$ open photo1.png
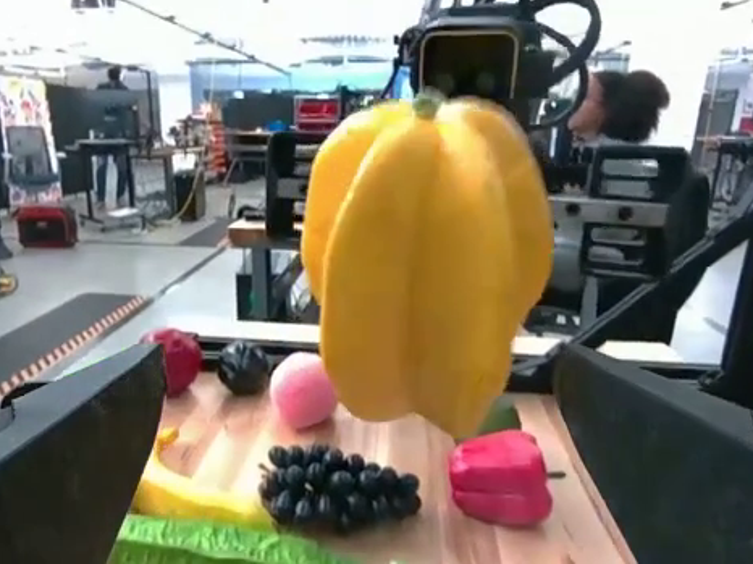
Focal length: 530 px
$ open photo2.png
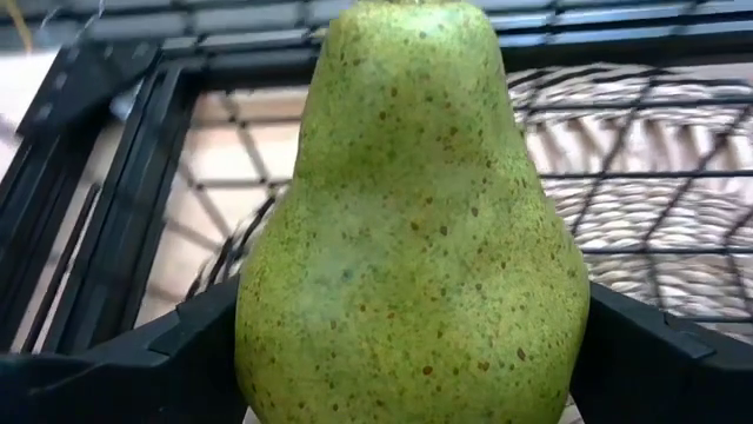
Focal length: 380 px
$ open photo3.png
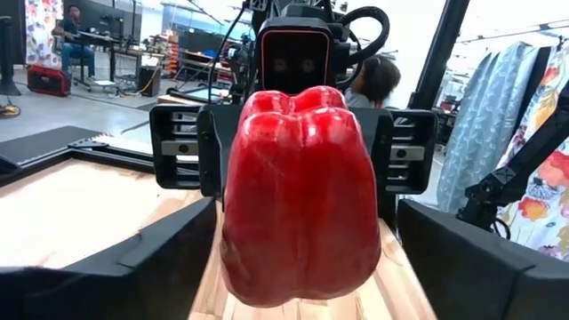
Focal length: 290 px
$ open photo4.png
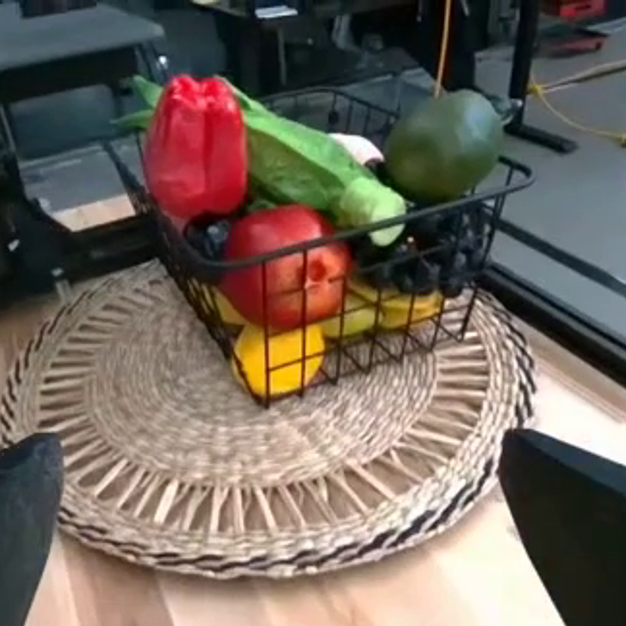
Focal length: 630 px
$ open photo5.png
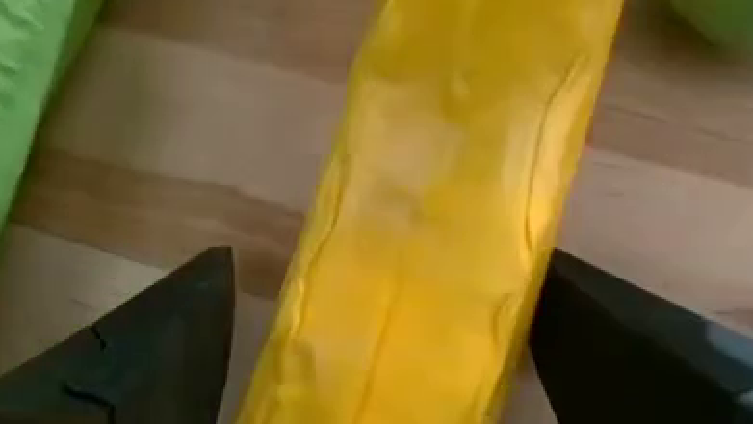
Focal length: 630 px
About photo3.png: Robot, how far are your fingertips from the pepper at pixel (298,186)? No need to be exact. 3 centimetres
